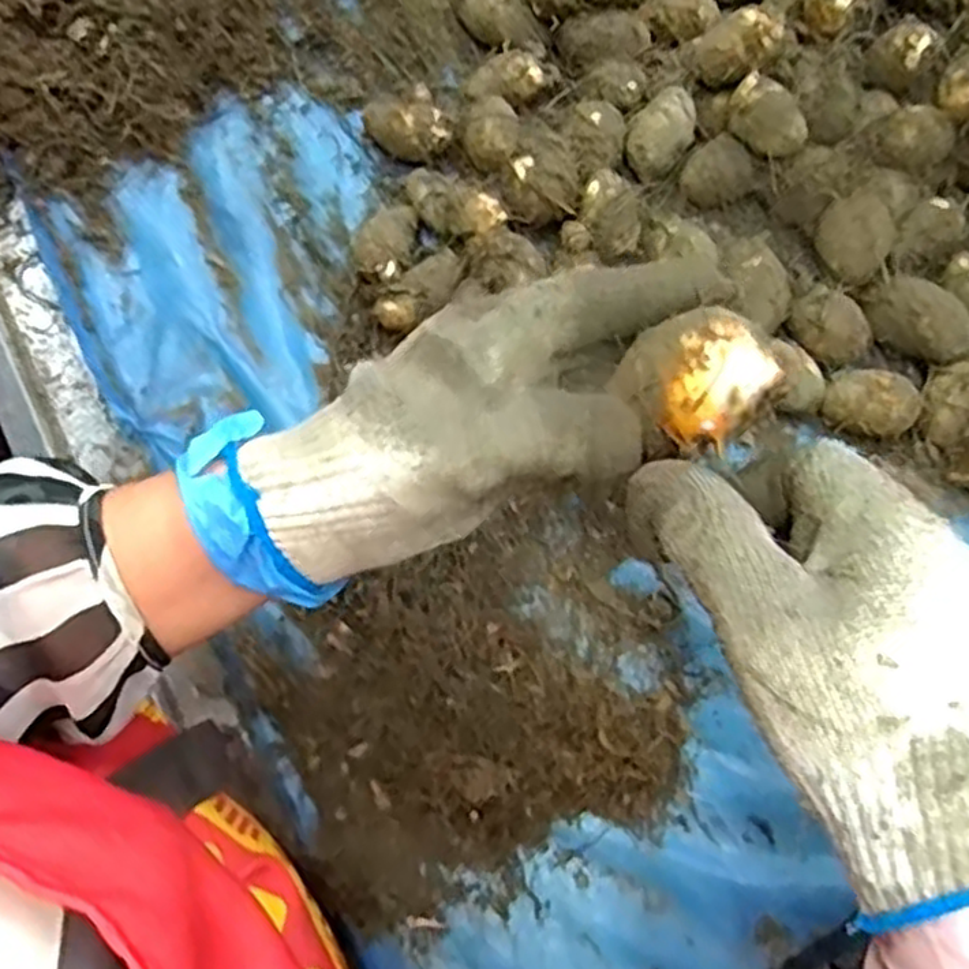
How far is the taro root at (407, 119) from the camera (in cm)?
52.0
